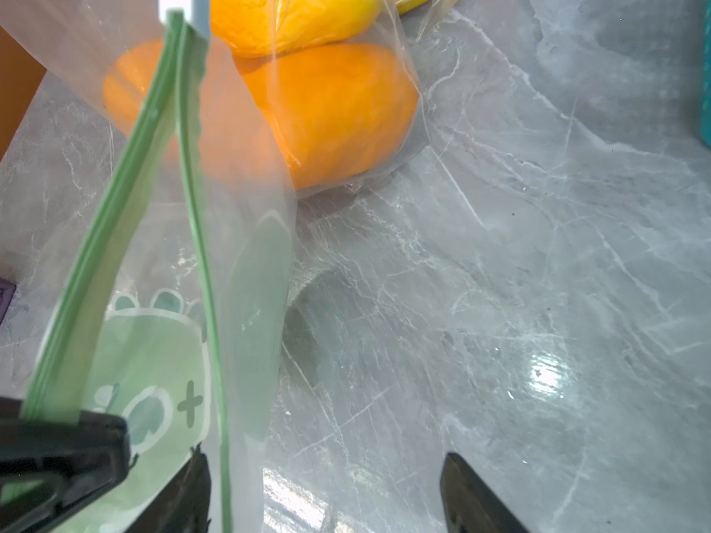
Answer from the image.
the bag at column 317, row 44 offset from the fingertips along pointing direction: 17 centimeters
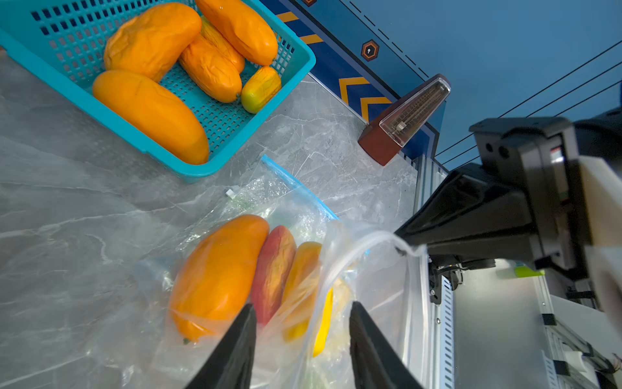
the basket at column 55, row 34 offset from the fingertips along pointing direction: 24 centimeters
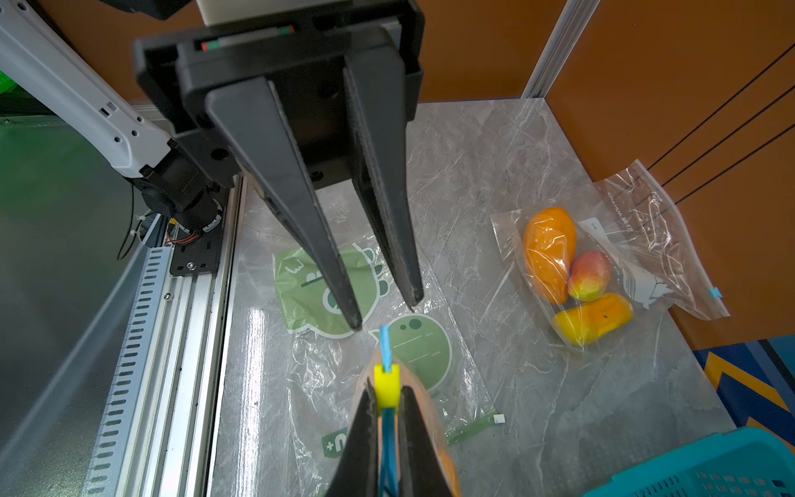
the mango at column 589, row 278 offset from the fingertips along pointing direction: 28 centimeters
